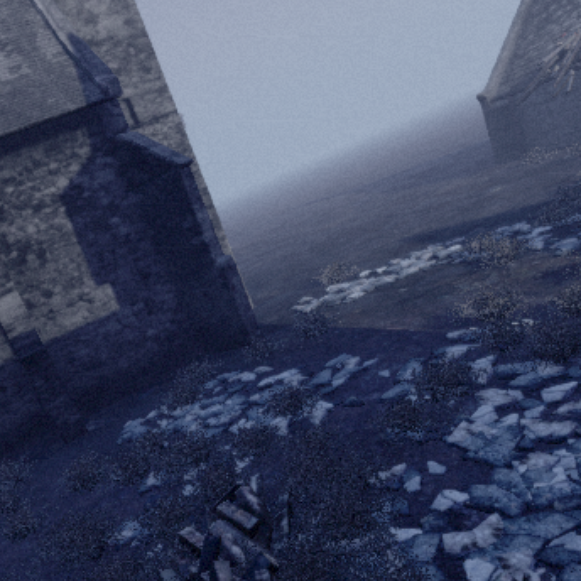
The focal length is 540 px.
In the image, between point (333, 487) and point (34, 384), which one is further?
point (34, 384)

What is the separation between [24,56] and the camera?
13446 millimetres

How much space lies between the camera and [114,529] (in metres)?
6.71

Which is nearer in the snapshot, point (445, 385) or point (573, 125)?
point (445, 385)

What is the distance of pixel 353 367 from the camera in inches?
397

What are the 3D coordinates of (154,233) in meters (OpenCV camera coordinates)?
(-3.58, -1.43, 13.99)

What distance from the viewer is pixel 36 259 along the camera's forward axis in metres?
12.5

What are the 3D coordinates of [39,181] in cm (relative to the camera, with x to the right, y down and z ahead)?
(-604, -259, 1263)

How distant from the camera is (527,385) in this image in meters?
7.49

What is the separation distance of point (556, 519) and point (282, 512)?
2.71m

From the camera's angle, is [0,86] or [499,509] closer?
[499,509]

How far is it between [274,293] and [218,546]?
563 inches

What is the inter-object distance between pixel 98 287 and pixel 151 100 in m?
6.44

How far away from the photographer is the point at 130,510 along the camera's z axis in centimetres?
768

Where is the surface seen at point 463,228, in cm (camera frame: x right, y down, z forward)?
(511, -172, 1812)

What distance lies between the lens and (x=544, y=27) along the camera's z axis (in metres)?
27.0

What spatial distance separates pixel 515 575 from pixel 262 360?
27.7 feet

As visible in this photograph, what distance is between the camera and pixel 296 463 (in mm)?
6784

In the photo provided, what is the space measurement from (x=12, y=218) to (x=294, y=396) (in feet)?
26.7

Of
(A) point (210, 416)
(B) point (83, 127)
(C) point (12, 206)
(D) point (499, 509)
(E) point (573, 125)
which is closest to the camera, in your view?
(D) point (499, 509)

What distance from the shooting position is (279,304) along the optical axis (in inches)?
683

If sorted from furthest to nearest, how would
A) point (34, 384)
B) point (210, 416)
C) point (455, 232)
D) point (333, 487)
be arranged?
point (455, 232) > point (34, 384) > point (210, 416) > point (333, 487)

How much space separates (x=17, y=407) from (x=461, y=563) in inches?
431
